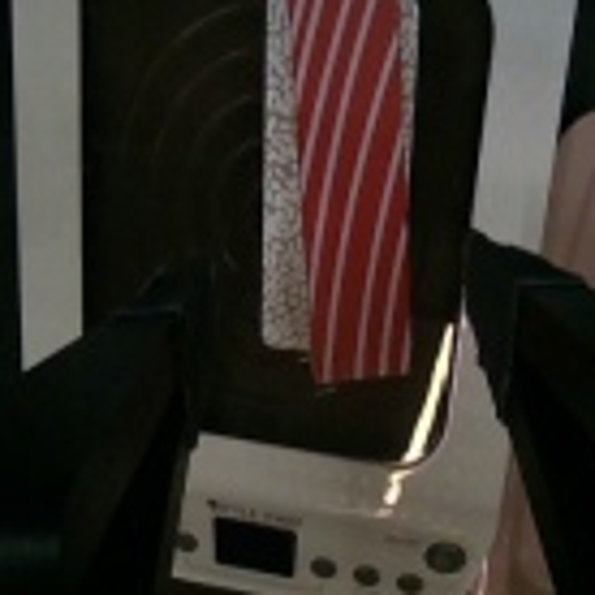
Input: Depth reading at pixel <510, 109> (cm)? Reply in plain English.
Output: Pixel <510, 109> is at a depth of 18.4 centimeters.
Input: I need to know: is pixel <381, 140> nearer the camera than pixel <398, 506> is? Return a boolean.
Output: true
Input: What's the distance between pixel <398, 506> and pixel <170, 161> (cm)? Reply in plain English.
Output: The vector from pixel <398, 506> to pixel <170, 161> has a length of 11.2 centimeters.
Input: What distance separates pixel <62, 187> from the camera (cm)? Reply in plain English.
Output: Measured from the camera, pixel <62, 187> is 21.2 centimeters away.
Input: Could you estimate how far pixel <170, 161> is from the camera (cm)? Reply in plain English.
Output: Pixel <170, 161> sits 20.5 centimeters from the camera.
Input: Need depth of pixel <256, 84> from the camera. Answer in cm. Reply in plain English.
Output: The camera depth at pixel <256, 84> is 19.2 centimeters.
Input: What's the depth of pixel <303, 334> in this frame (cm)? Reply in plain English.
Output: The depth of pixel <303, 334> is 19.4 centimeters.
